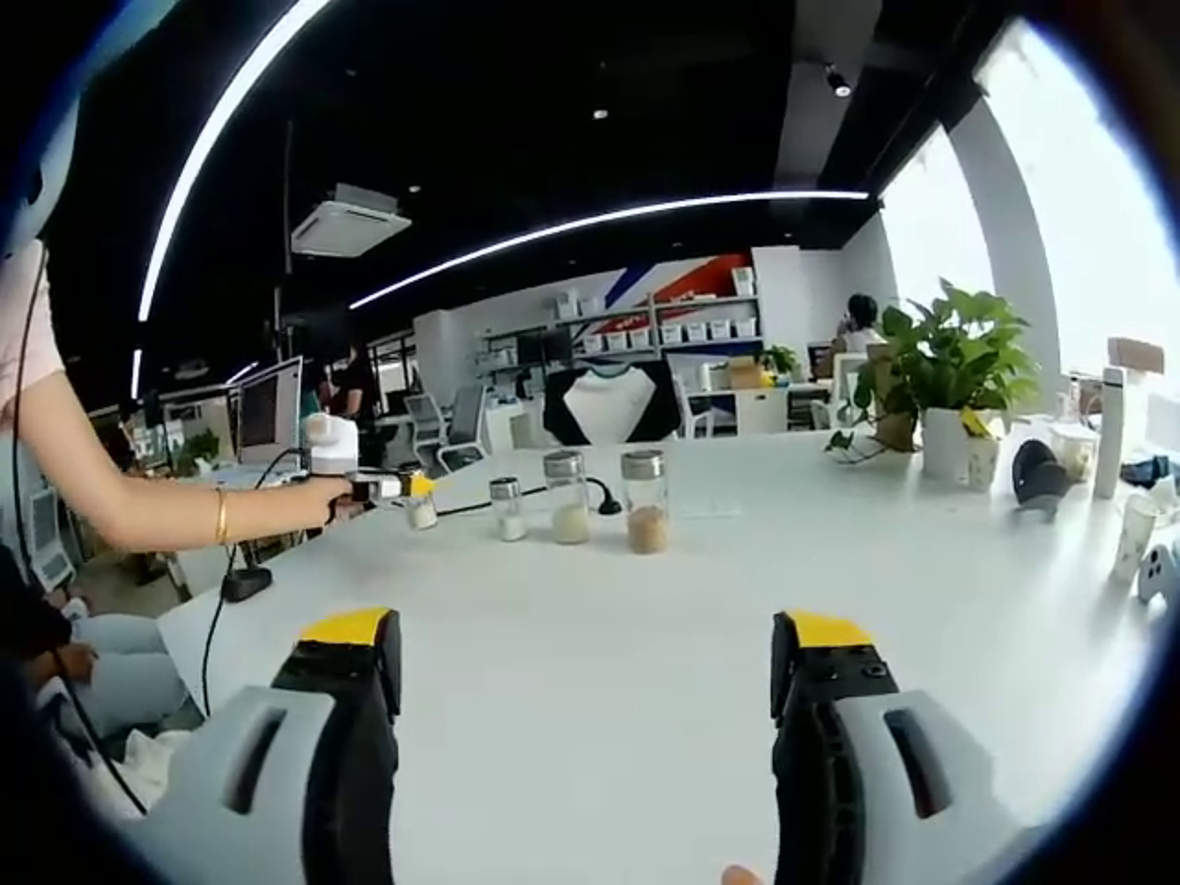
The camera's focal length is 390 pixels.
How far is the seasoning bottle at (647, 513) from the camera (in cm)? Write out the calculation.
Physical size ≈ 12.5 cm
Opposite edges: (642, 450), (651, 551)
Apparent size = √((651 − 642)² + (551 − 450)²) = 101 px
Depth = focal length × physical size ÷ apparent size = 390 × 12.5 ÷ 101 = 48.3 cm
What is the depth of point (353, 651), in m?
0.076
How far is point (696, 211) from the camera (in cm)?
385.6
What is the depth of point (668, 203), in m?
3.144
